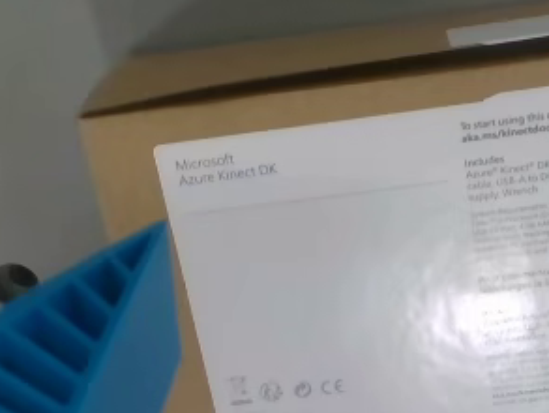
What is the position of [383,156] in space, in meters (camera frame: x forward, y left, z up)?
(0.323, -0.031, 0.014)

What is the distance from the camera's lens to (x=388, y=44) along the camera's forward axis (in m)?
0.332

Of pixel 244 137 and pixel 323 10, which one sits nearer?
pixel 244 137

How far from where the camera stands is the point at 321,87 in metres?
0.317

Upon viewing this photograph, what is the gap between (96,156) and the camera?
13.06 inches

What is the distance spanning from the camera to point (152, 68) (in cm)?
36.2

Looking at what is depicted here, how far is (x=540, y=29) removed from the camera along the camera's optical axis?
314mm

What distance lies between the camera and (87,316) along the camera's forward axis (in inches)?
5.22

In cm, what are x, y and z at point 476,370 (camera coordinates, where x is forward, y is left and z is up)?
(34.7, -6.3, -5.1)

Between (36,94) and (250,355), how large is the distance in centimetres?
11.6

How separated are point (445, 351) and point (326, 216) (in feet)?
0.190

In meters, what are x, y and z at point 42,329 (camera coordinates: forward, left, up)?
(0.125, 0.025, -0.013)

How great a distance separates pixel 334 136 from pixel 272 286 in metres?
0.051

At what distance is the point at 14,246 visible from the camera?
415 millimetres

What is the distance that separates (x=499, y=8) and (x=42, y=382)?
27.2 centimetres

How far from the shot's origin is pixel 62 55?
38.5 centimetres

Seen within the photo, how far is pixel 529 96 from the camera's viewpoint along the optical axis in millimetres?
312

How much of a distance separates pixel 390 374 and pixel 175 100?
0.350 feet

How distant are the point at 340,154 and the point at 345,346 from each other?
6.3 centimetres
